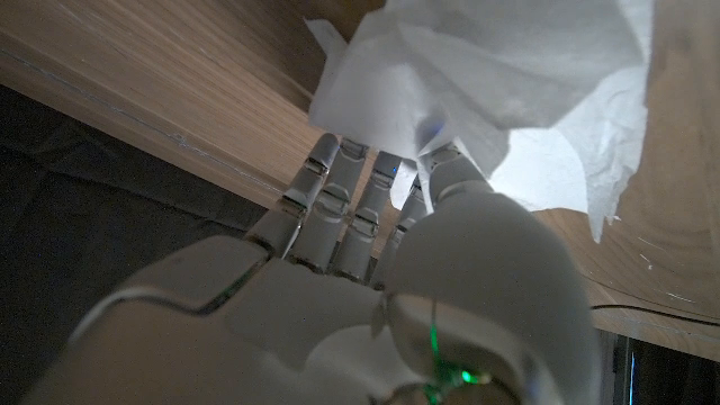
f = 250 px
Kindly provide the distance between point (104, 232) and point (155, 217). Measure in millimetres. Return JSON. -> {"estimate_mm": 84}
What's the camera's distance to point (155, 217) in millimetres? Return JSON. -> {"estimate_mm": 545}
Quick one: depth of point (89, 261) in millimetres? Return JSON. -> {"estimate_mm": 483}
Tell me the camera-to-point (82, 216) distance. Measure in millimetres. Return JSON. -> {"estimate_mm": 487}
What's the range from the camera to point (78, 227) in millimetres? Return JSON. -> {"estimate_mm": 481}
